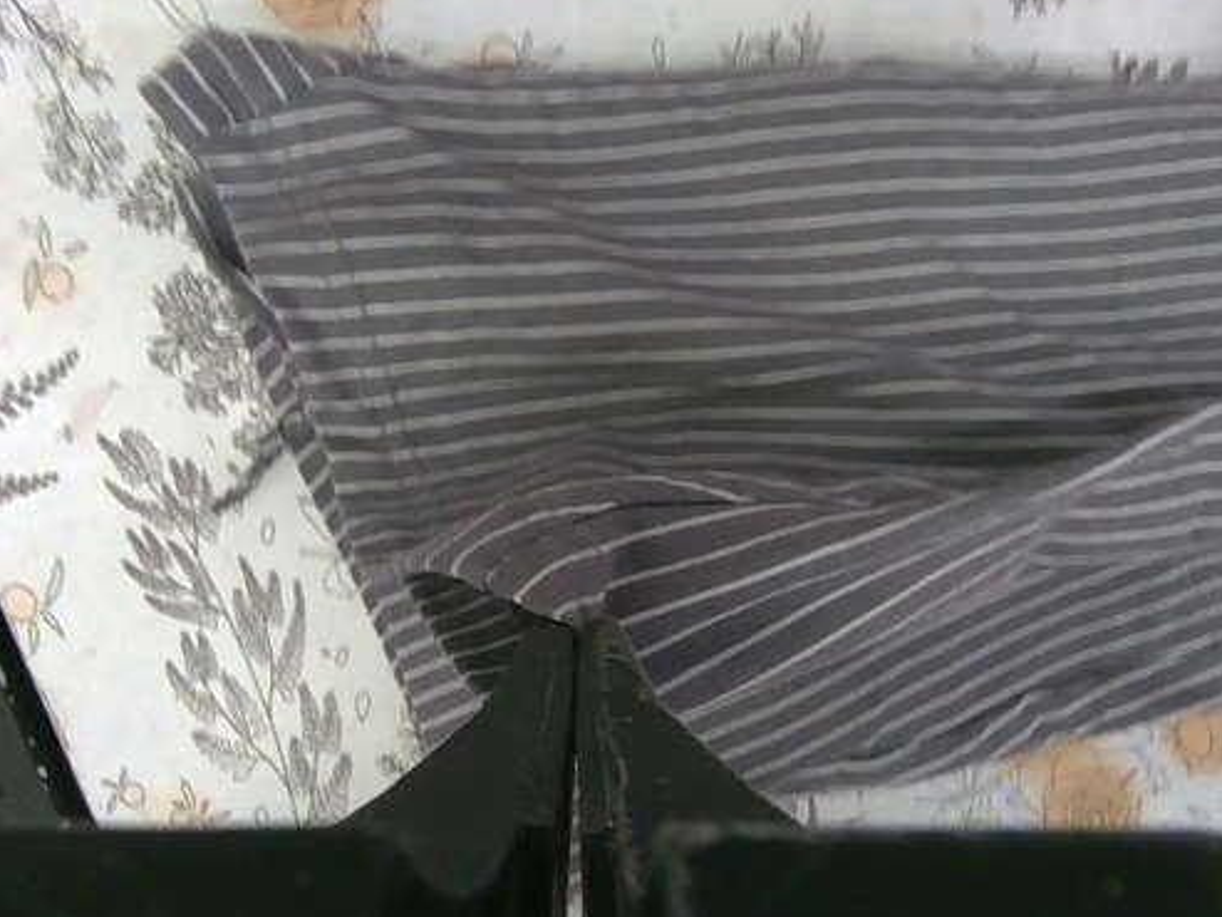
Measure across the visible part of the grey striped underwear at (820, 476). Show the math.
Real size ≈ 17.7 cm
Opposite edges: (808, 788), (836, 67)
Size in pixels = √((836 - 808)² + (788 - 67)²) = 722 px
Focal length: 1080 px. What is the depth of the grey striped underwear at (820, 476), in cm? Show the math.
Depth = focal length × real size / size in pixels = 1080 × 17.7 / 722 = 26.5 cm
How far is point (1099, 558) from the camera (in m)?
0.273
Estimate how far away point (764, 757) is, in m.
0.268
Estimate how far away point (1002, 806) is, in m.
0.291
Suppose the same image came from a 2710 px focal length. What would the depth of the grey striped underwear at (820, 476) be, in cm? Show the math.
Depth = focal length × real size / size in pixels = 2710 × 17.7 / 722 = 66.4 cm
